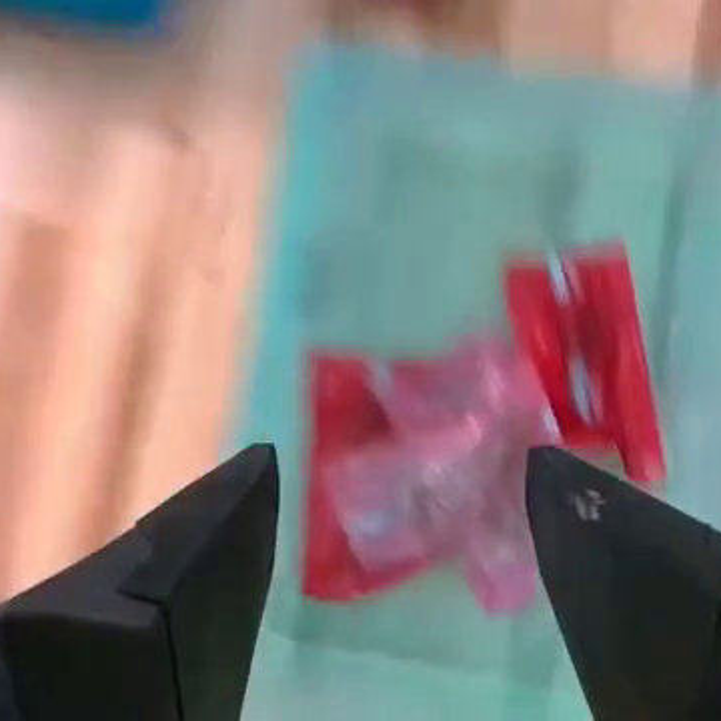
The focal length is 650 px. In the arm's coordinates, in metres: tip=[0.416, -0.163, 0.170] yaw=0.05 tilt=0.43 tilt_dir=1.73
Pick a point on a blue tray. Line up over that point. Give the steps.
Blue tray: at (459, 163)
Spot straight below the gripper: (395, 442)
Offset right in the image: about 0.031 m
Offset up in the image: about 0.130 m
Image right, in the arm's axes = (cos(yaw), sin(yaw)) = (cos(0.05), sin(0.05)) = (0.999, 0.050)
Image up, in the arm's axes = (-sin(yaw), cos(yaw)) = (-0.050, 0.999)
Move = offset right * image right + offset up * image up = 0.031 * (0.999, 0.050) + 0.130 * (-0.050, 0.999) = (0.024, 0.131) m
Target = tip + move = (0.416, -0.163) + (0.024, 0.131) = (0.440, -0.032) m
Length of the move = sqrt(0.024^2 + 0.131^2) = 0.133 m
Already lined up (within 0.02 m)? 0.133 >= 0.02, so no
